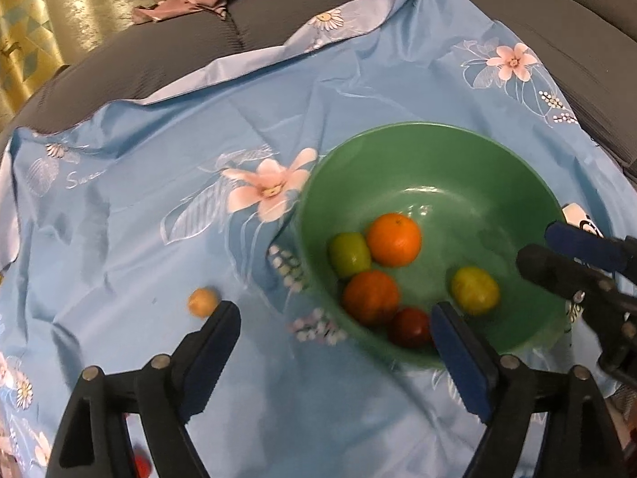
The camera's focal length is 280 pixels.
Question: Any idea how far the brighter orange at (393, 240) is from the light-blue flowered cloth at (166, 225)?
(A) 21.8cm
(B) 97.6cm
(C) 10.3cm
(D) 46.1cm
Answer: (A)

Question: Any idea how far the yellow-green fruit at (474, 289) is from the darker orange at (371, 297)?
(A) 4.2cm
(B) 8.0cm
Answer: (B)

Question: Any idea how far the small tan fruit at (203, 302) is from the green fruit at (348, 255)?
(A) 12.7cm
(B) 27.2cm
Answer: (A)

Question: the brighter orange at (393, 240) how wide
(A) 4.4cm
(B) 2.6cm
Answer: (A)

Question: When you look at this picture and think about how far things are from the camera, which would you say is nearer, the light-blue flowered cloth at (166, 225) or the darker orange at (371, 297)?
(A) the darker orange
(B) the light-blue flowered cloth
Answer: (A)

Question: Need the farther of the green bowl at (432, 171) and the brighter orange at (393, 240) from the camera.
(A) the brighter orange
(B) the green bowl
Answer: (B)

